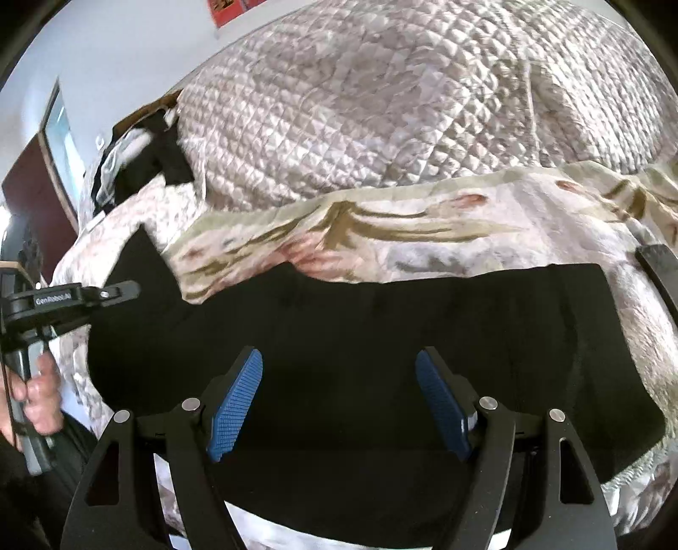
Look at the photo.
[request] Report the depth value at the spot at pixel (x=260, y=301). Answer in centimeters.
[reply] The depth is 26.2 centimeters.
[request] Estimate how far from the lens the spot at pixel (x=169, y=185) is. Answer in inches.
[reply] It's about 21.2 inches away.
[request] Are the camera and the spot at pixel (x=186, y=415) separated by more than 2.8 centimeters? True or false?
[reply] true
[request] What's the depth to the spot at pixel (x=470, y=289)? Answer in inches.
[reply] About 7.3 inches from the camera.
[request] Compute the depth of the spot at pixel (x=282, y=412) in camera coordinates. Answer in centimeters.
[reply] The spot at pixel (x=282, y=412) sits about 16.1 centimeters away.
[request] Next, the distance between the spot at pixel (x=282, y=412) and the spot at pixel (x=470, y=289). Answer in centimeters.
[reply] Estimated: 16.7 centimeters.
